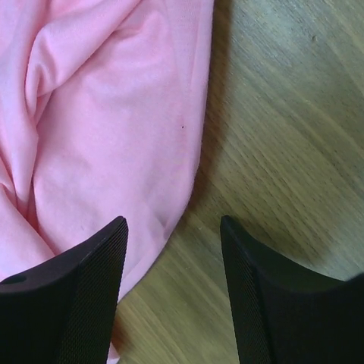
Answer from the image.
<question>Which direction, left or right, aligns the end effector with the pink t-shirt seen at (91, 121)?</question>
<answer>left</answer>
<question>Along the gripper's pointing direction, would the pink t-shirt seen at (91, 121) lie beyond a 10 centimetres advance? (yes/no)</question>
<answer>No.</answer>
